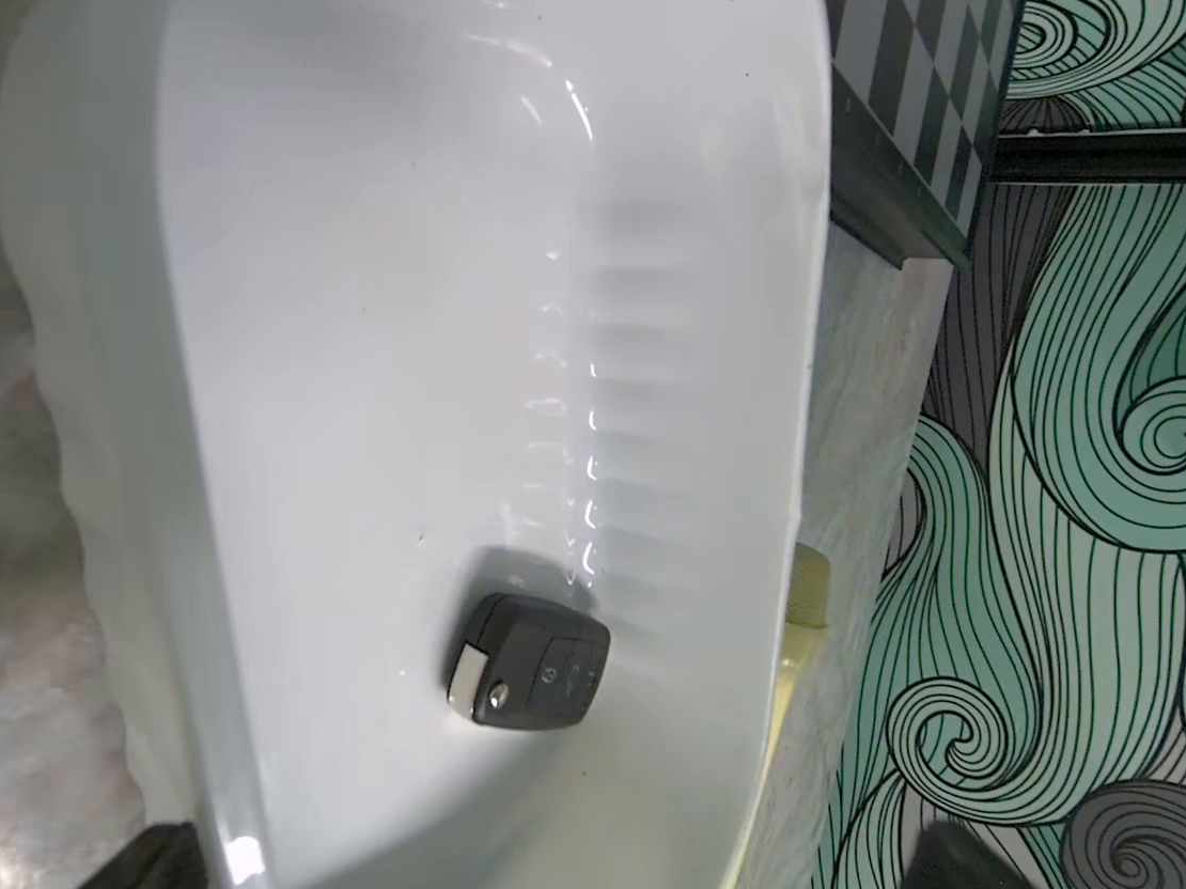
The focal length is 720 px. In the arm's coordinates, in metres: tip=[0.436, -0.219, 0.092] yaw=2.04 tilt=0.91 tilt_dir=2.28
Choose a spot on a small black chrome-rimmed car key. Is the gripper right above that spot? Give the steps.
Small black chrome-rimmed car key: at (531, 665)
Going straight down, the gripper lands at: (241, 648)
Gap right in the image ~ 0.070 m
Gap up in the image ~ -0.033 m
Image right, in the arm's axes = (cos(yaw), sin(yaw)) = (cos(2.04), sin(2.04)) = (-0.452, 0.892)
Image up, in the arm's axes = (-sin(yaw), cos(yaw)) = (-0.892, -0.452)
Move = gap right * image right + gap up * image up = 0.070 * (-0.452, 0.892) + (-0.033) * (-0.892, -0.452) = (-0.002, 0.077) m
Goal = tip + move = (0.436, -0.219) + (-0.002, 0.077) = (0.434, -0.142) m
Distance to move = sqrt((-0.002)**2 + 0.077**2) = 0.077 m
Lined up (within 0.02 m)? 0.077 >= 0.02, so no
